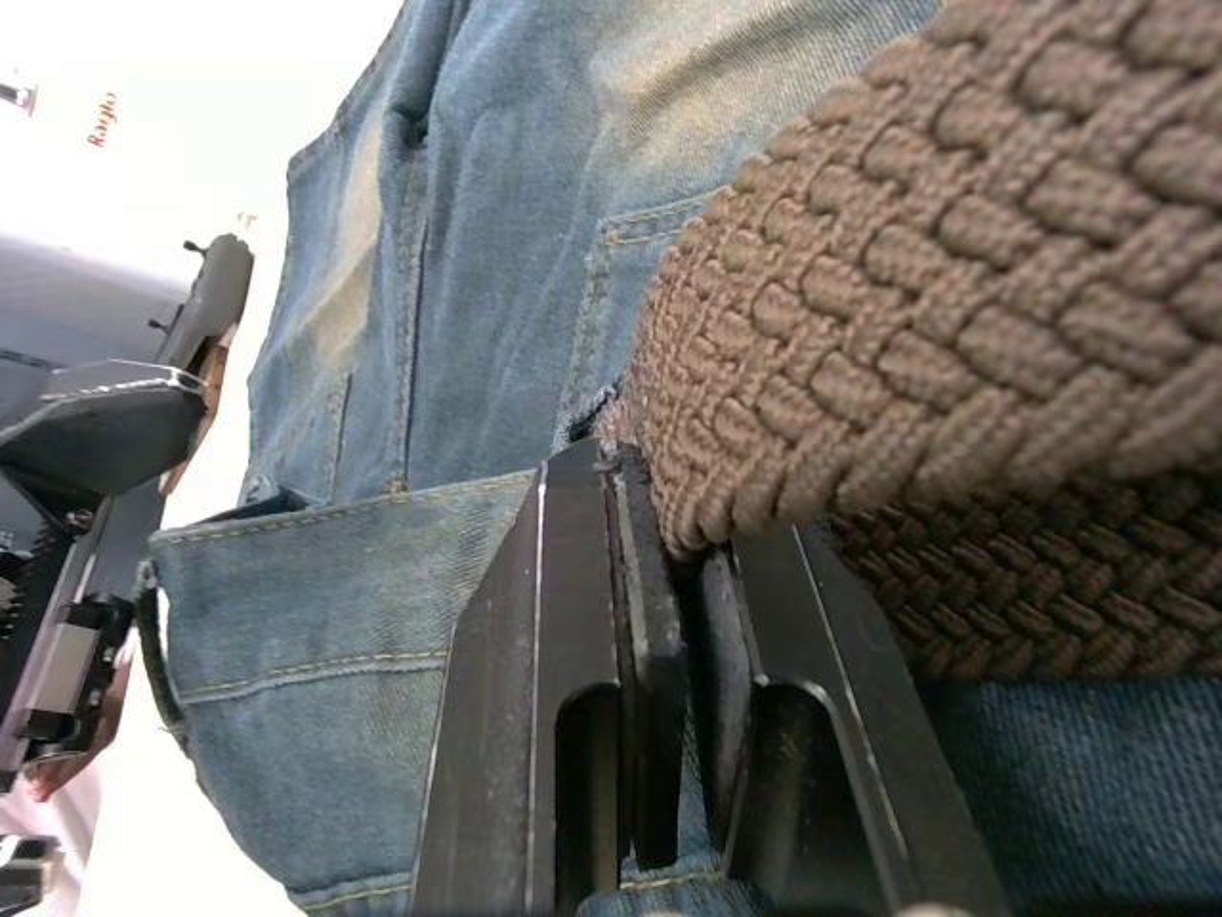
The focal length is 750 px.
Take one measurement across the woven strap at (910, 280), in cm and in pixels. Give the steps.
Real size ≈ 6.1 cm
Edge pixels: (910, 41), (910, 660)
Size in the image = 660 - 41 = 619 px
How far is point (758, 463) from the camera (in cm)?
6.1
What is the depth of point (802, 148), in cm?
6.6
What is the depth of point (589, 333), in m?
0.183
